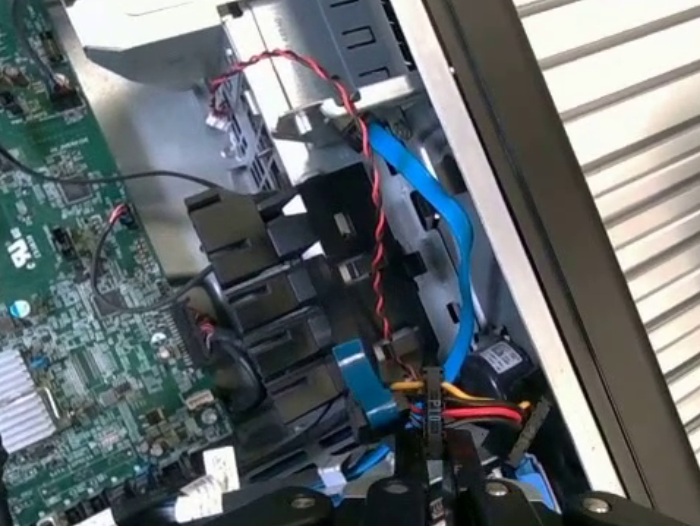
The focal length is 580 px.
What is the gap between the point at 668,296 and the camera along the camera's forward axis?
410mm

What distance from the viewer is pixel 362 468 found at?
0.766 feet

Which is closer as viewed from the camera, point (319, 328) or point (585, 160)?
point (319, 328)

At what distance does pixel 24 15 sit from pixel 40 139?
0.063 metres

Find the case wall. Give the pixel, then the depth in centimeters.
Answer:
(508, 223), 18.6 centimeters

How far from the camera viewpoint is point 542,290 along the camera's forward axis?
188 millimetres

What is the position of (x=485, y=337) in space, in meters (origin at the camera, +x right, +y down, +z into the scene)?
(0.057, 0.031, 0.237)

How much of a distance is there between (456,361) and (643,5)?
351 millimetres

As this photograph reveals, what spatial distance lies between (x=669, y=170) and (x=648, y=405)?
0.291 metres

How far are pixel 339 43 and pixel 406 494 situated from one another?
0.660 feet

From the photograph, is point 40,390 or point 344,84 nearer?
point 344,84

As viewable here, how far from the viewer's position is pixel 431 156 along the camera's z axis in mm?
222

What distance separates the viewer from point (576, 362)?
0.186m

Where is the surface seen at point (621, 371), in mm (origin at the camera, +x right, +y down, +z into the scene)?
(93, 37, 189)

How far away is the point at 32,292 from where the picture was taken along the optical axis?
28.8cm

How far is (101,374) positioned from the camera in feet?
0.957

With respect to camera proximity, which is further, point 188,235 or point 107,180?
point 188,235

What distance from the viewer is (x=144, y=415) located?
0.294 meters
